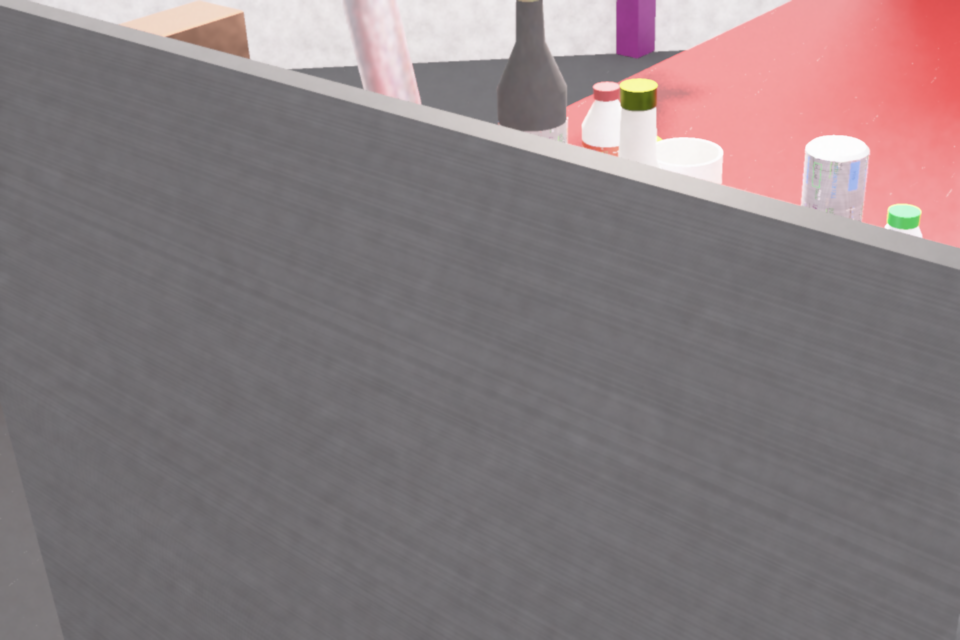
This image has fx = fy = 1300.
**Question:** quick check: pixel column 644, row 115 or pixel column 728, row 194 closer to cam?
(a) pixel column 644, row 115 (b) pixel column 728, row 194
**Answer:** b

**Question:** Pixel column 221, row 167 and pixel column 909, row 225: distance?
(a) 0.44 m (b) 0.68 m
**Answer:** b

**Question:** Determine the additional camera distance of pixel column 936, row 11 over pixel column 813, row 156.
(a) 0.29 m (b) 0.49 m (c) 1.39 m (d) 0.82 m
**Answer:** d

